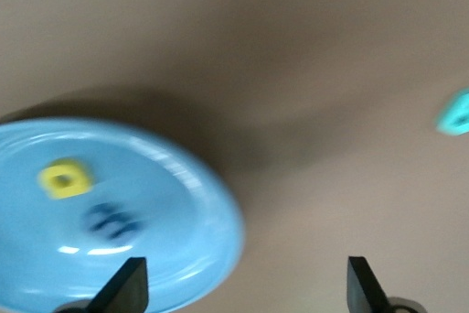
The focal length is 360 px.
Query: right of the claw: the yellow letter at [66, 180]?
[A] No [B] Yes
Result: A
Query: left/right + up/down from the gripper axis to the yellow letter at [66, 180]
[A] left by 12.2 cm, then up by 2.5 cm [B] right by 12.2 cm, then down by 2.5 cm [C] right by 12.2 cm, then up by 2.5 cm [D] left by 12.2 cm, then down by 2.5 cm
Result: A
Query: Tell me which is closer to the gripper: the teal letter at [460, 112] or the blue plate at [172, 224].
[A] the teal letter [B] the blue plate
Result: B
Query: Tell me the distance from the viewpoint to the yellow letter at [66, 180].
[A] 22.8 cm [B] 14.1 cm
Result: A
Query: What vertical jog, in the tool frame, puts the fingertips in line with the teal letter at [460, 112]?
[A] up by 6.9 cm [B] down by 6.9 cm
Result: A
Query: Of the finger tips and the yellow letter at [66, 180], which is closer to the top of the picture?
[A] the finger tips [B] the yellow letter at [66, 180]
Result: B
